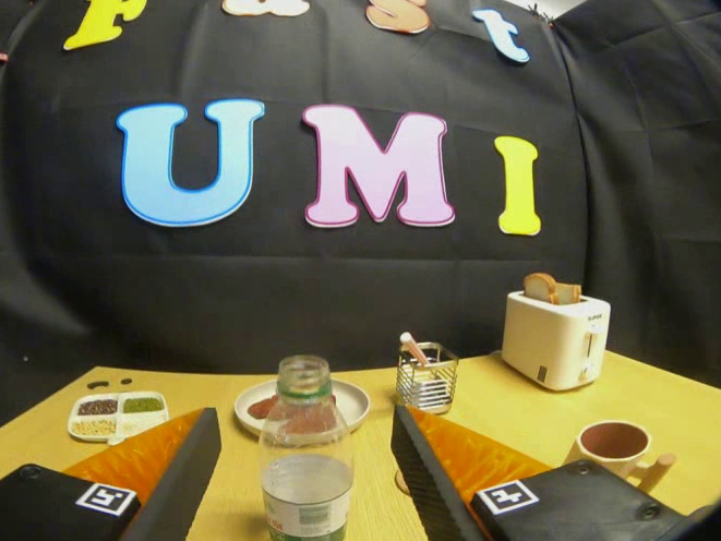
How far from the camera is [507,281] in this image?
88.6 centimetres

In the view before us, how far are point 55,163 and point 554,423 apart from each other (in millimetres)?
1100

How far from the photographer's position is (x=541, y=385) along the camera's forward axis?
556mm

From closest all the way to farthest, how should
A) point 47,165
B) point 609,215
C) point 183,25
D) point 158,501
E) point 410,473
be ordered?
point 158,501, point 410,473, point 47,165, point 183,25, point 609,215

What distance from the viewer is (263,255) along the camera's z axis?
68.5 centimetres

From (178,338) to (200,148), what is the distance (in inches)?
17.88

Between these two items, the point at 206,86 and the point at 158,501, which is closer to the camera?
the point at 158,501

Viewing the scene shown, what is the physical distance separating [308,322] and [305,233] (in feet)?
0.676

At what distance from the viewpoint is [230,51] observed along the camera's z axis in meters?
0.655

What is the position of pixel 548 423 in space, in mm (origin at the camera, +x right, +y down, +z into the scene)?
(278, 250, 420)

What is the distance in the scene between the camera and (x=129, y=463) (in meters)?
0.081

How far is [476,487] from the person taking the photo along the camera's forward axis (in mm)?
81

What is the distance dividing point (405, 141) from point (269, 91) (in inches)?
13.27

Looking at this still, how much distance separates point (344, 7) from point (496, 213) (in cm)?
79.4

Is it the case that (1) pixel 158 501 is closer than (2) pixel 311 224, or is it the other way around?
(1) pixel 158 501

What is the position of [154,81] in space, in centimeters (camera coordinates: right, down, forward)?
(-45.2, -49.9, 60.3)

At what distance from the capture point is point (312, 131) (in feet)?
2.348

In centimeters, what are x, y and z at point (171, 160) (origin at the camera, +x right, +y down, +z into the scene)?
(-37.9, -25.9, 62.4)

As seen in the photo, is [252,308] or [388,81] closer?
[252,308]

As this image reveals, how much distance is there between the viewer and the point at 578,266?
101.9cm

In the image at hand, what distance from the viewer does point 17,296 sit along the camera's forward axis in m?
0.536

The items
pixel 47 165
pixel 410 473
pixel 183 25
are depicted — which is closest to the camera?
pixel 410 473

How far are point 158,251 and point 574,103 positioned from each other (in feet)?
4.896
